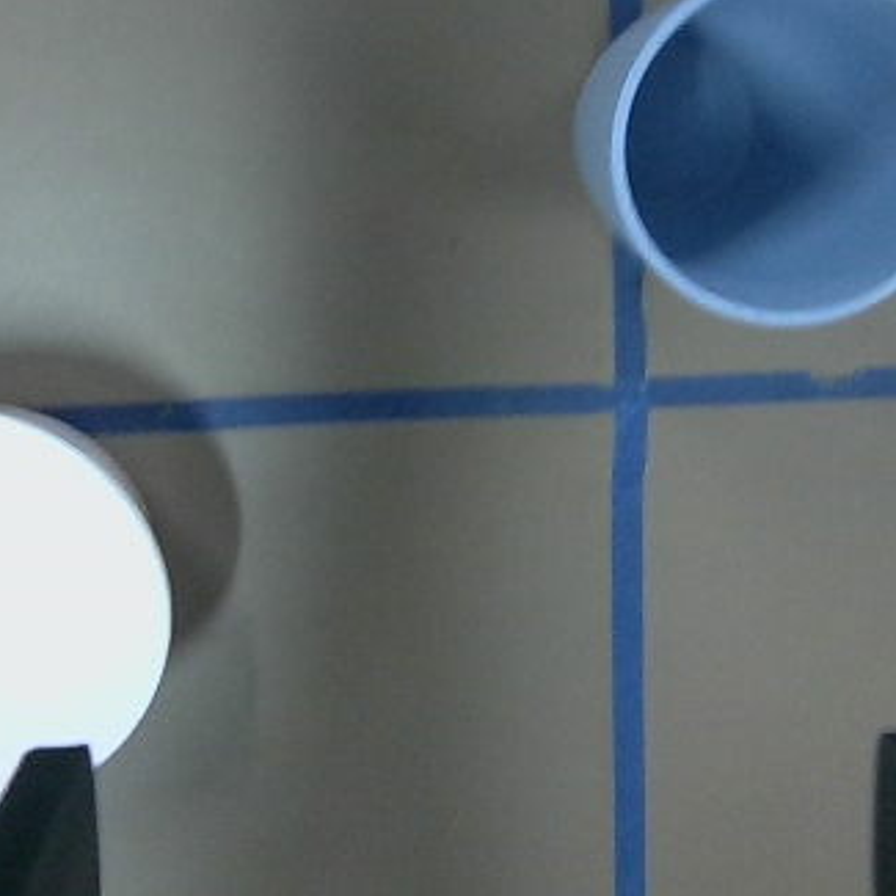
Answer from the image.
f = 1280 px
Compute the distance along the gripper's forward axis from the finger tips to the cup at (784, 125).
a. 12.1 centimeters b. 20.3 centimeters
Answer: b
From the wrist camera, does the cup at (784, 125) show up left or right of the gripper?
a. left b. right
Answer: b
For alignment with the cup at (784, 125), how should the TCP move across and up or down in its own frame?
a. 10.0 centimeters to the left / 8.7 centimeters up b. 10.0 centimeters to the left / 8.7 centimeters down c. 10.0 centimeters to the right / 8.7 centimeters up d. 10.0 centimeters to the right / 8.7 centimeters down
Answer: c
